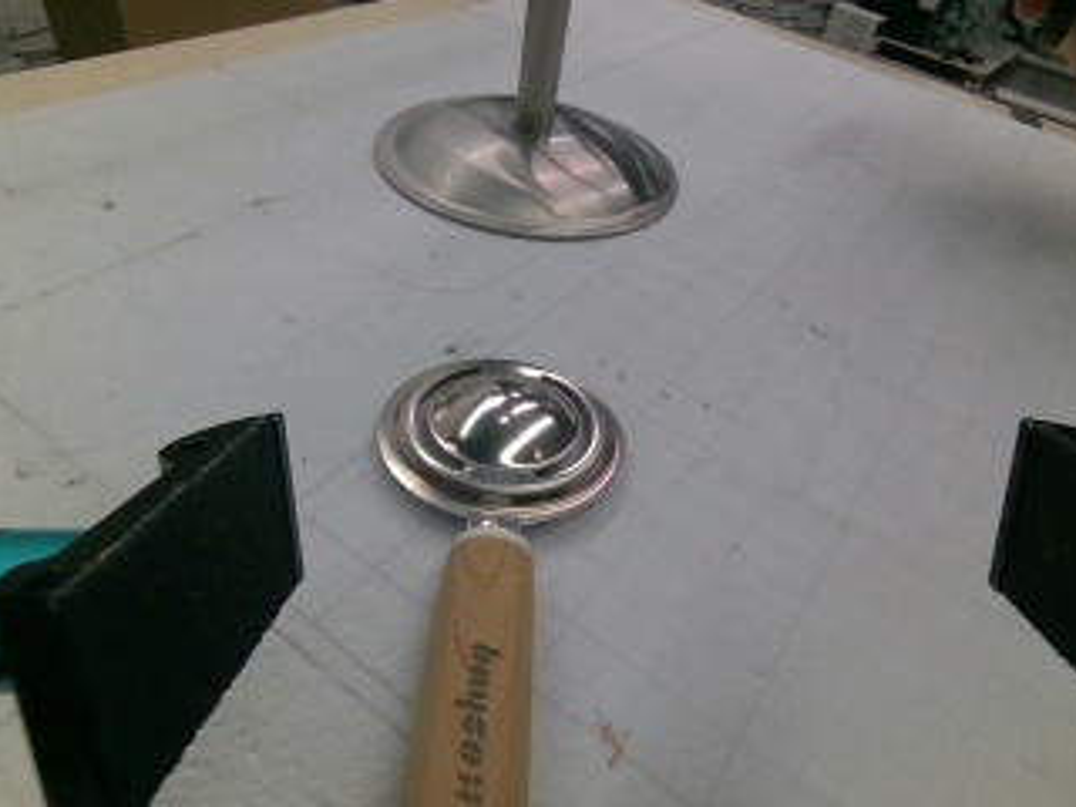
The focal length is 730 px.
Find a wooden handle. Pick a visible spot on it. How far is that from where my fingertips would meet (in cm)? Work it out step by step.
Where the fingertips would meet: at (634, 451), depth ≈ 11.4 cm
Wooden handle: at (465, 771), depth ≈ 13.3 cm
Ahead = object depth - fingertip depth = 13.3 - 11.4 = 1.9 cm
Right of the fingertips ≈ -2.9 cm
Down from the fingertips ≈ 6.0 cm
Straight-line distance = √(ahead² + right² + down²) = √(1.9² + (-2.9)² + 6.0²) = 6.9 cm
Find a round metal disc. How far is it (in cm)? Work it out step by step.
Pixel: (580, 183)
Opposite edges: (376, 150), (673, 187)
Apparent size = √((673 - 376)² + (187 - 150)²) = 299 px
Real size ≈ 14.3 cm
Depth = focal length × real size / apparent size = 730 × 14.3 / 299 = 34.9 cm
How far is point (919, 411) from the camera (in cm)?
26.8
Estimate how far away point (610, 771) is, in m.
0.160
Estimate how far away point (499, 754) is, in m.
0.137
